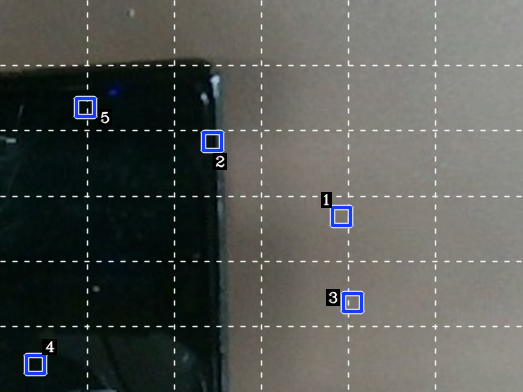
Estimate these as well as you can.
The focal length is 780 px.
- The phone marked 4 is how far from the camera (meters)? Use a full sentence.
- In this image, the depth of the phone marked 4 is roughly 0.139 m.
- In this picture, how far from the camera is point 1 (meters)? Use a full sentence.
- Judging by eye, point 1 is 0.159 m from the camera.
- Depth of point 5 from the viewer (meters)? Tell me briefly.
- The camera is separated from point 5 by 0.128 m.
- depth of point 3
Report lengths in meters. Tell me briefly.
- In camera coordinates, point 3 has a depth of 0.165 m.
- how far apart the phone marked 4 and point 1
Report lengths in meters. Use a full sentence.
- In the real scene, the phone marked 4 and point 1 are separated by 0.066 m, point to point.
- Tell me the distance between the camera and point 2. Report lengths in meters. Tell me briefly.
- The range from the camera to point 2 is 0.134 m.
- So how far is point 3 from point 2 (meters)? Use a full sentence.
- The segment joining point 3 and point 2 has a length of 0.051 m.
